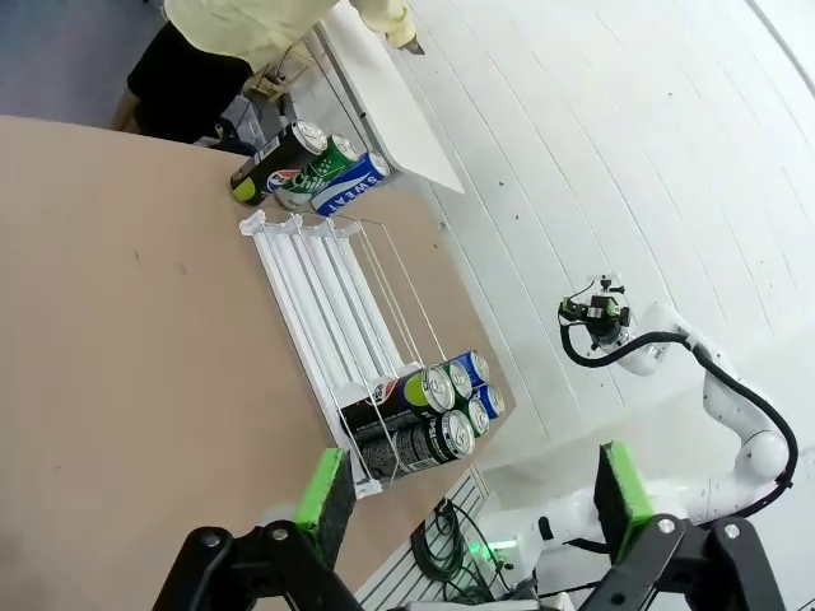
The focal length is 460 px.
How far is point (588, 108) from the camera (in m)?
1.753
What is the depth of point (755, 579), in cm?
6.4
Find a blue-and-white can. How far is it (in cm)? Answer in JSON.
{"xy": [490, 397], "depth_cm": 63.8}
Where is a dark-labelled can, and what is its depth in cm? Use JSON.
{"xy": [442, 439], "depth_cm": 48.5}
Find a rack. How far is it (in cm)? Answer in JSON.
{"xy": [349, 353], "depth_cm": 63.4}
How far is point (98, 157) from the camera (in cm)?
40.4
